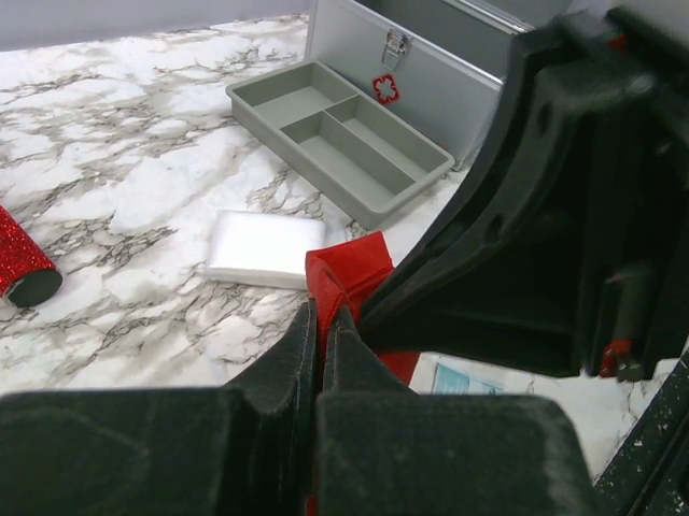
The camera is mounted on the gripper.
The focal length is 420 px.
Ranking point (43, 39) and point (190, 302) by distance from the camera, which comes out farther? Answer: point (43, 39)
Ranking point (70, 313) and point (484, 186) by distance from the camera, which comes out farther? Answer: point (70, 313)
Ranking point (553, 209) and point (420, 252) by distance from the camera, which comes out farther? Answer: point (420, 252)
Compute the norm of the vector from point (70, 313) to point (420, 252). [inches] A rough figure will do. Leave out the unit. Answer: 11
